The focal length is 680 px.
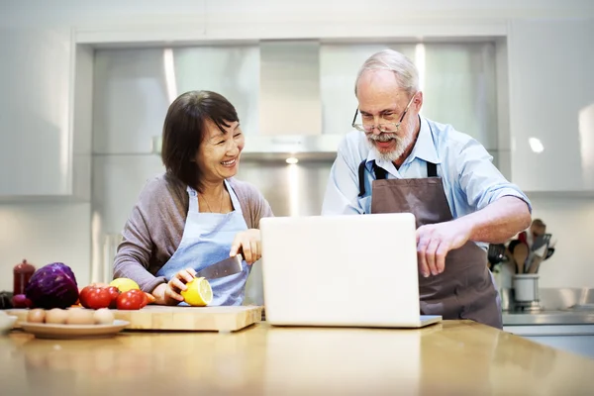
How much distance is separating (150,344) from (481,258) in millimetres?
1197

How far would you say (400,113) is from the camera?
1963mm

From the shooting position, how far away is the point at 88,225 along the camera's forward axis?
11.8 ft

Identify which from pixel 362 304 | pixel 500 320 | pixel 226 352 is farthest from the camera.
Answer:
pixel 500 320

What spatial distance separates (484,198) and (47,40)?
8.17ft

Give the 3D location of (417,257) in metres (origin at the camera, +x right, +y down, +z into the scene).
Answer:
(0.24, 0.12, 1.35)

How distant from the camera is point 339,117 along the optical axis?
352cm

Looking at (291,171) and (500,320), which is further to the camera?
(291,171)

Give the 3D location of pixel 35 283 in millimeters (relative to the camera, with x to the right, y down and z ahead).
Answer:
(-536, 175, 1396)

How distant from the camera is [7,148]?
3.36 meters

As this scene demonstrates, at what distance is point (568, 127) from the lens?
127 inches

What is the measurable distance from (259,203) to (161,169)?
1.46 m

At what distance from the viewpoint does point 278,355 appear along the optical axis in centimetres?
93

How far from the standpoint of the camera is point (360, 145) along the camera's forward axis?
6.93 feet

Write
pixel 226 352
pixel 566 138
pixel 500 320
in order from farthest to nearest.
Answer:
pixel 566 138 > pixel 500 320 > pixel 226 352

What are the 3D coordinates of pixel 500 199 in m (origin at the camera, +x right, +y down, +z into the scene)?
(0.49, 0.00, 1.65)

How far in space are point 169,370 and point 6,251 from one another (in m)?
3.24

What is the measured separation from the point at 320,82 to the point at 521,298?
146cm

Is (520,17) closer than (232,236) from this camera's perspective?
No

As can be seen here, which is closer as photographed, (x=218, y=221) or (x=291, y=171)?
(x=218, y=221)

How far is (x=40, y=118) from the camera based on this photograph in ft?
11.0

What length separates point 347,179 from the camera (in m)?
2.07

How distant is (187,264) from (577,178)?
2.06 m
